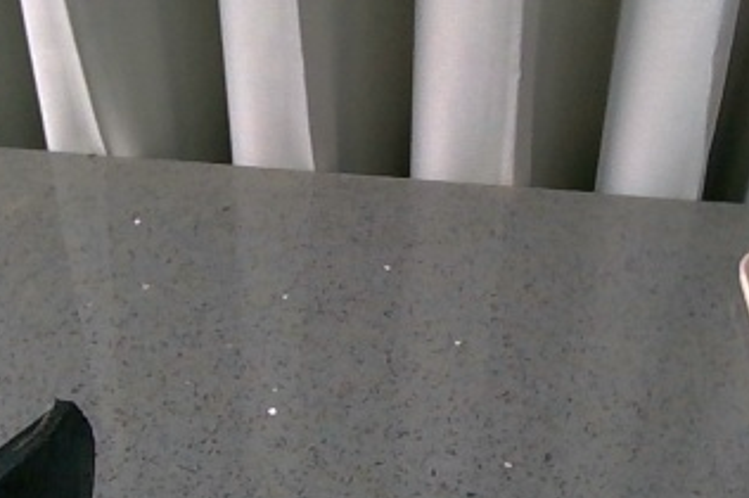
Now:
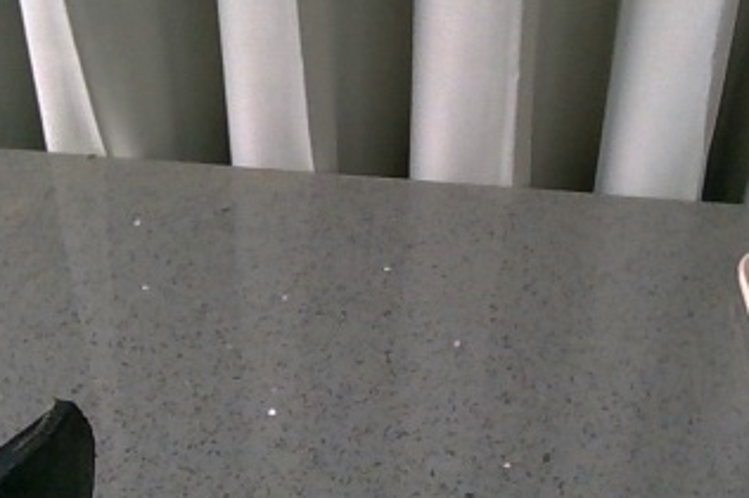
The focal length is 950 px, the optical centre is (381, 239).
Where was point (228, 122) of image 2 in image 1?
[230, 120]
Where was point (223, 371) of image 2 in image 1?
[224, 370]
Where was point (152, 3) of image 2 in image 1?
[153, 2]
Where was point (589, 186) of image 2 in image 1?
[589, 185]
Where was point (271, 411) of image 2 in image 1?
[271, 410]
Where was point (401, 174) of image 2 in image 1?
[402, 173]
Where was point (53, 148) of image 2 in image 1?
[53, 146]
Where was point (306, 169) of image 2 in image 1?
[307, 168]
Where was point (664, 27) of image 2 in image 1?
[665, 26]
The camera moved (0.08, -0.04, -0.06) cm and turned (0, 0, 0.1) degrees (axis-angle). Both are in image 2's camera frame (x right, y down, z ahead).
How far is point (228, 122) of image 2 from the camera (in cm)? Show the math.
Match in image 1: (230, 120)
Lens distortion: small
Corrected for the turn = (230, 120) rotated by (0, 0, -0.1) degrees = (230, 120)
Parallax in x = 230 - 228 = 2 px, too small to triangulate
Depth: about 68.2 cm
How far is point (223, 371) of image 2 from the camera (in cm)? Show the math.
Match in image 1: (224, 370)
Lens distortion: small
Corrected for the turn = (224, 370) rotated by (0, 0, -0.1) degrees = (224, 370)
Parallax in x = 224 - 223 = 1 px, too small to triangulate
Depth: about 48.9 cm
